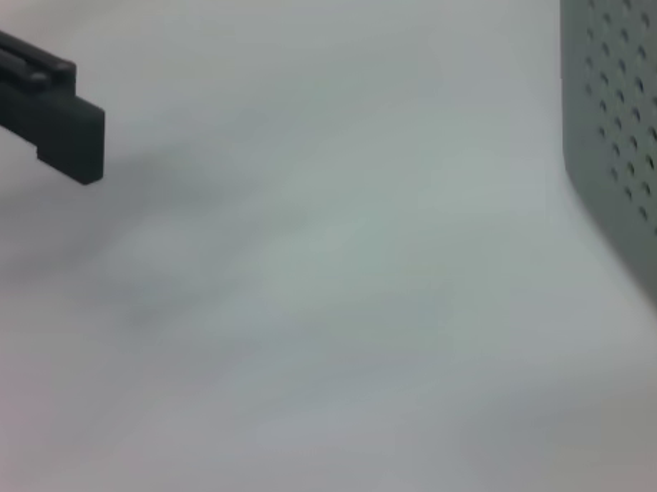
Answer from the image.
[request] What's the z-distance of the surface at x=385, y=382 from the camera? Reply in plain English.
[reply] The distance from the camera to the surface at x=385, y=382 is 289 mm.
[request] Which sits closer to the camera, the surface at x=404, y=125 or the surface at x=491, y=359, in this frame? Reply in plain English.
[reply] Checking the surface at x=404, y=125 against the surface at x=491, y=359, the one with less depth is the surface at x=491, y=359.
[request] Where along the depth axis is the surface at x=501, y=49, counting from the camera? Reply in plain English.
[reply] From the lens, the surface at x=501, y=49 is about 412 mm away.
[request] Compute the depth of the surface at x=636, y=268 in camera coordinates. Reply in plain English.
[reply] From where the picture was taken, the surface at x=636, y=268 is about 287 mm away.
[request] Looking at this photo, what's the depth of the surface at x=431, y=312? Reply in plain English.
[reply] The depth at the surface at x=431, y=312 is 307 mm.
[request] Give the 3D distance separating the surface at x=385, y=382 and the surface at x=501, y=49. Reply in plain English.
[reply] From the surface at x=385, y=382 to the surface at x=501, y=49 it is 197 mm.
